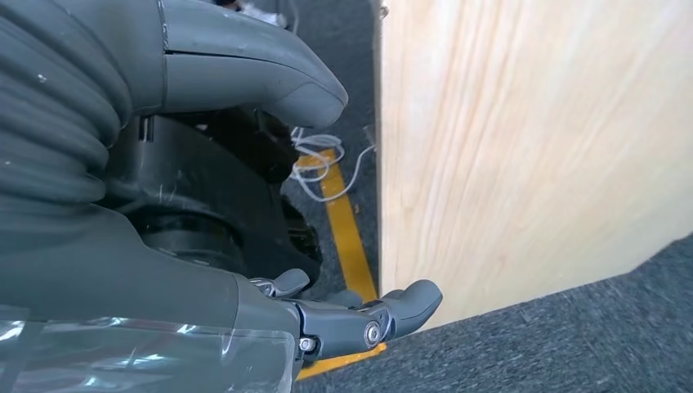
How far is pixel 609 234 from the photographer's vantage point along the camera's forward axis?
22.03 inches

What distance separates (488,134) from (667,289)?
812mm

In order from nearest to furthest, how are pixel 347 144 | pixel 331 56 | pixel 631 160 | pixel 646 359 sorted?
pixel 631 160
pixel 646 359
pixel 347 144
pixel 331 56

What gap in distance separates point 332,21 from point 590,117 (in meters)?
1.418

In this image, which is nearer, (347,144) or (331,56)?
(347,144)

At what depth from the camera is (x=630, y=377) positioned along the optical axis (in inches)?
26.94

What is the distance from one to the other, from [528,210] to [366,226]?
1.759 feet

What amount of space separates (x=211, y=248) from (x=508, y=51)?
24.9 cm

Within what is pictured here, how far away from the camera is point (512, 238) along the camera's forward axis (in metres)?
0.478

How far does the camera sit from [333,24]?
149.8cm

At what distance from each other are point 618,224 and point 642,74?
0.342 m

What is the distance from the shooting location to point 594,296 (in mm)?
779

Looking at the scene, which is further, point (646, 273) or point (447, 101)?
point (646, 273)

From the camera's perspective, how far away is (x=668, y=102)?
1.031 ft

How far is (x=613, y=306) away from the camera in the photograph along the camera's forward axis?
0.764m

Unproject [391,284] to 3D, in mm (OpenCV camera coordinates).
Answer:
(66, 119, 504)

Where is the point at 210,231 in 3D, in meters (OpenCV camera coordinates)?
(-0.105, 0.023, 0.274)

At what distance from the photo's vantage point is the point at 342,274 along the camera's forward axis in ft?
2.804

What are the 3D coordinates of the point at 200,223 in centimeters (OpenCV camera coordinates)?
(-11.3, 1.8, 27.4)

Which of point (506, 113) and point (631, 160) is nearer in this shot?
point (506, 113)

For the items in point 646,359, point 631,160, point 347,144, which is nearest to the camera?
point 631,160

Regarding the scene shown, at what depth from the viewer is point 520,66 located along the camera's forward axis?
9.50 inches

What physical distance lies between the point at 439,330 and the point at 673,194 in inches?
18.72
